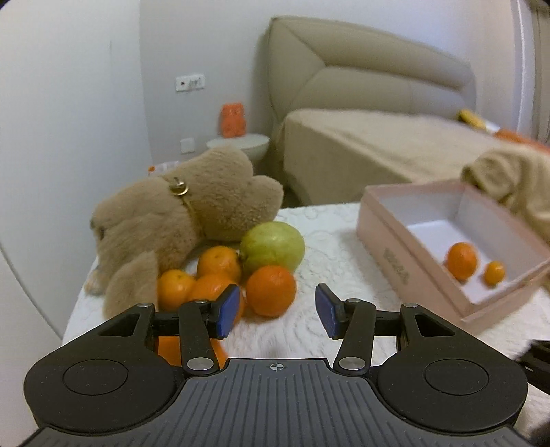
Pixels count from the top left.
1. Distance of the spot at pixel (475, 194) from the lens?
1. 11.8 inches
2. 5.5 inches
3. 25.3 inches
1
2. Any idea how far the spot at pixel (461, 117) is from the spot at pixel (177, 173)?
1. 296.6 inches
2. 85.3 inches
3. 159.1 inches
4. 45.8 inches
2
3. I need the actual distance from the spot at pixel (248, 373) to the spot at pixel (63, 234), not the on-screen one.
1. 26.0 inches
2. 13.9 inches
1
